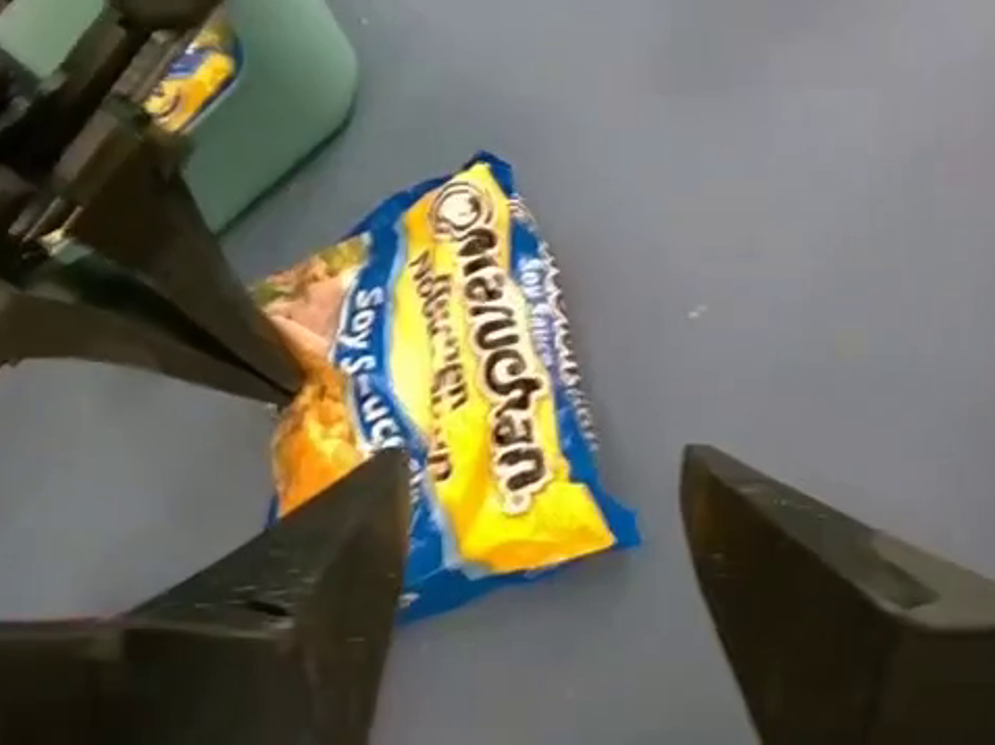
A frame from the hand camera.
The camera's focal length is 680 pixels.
Query: up or down in the cam view to aim at the green bin at 298,90
Answer in a sentence.
Result: Nudge it up.
Query: Quick one: depth of the green bin at 298,90? Tell me briefly.
Result: Approximately 26.7cm.
Query: Can you see if the green bin at 298,90 is left of the fingertips? Reply YES or NO.
Result: YES
